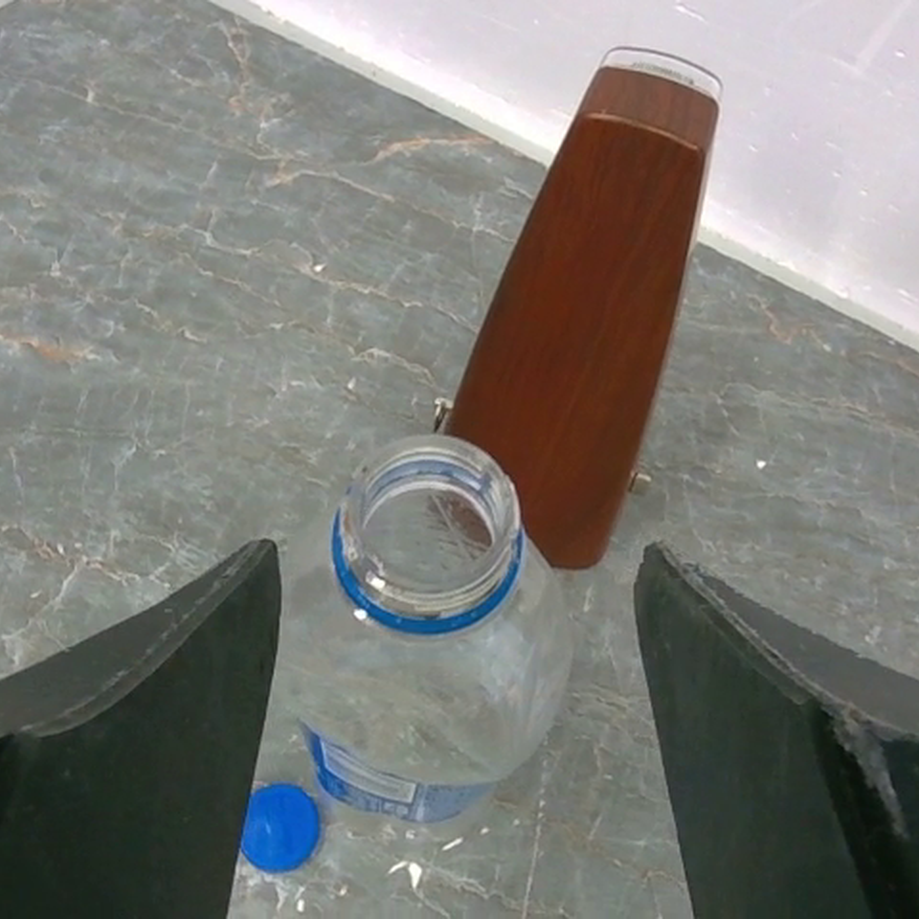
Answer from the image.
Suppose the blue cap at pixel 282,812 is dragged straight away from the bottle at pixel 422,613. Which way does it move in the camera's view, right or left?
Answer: Left
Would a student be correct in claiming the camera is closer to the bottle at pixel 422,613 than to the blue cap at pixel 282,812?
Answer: Yes
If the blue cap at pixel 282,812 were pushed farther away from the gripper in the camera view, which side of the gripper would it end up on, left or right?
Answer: Left
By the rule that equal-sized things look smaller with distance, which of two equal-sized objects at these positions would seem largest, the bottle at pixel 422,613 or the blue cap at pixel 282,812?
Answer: The bottle
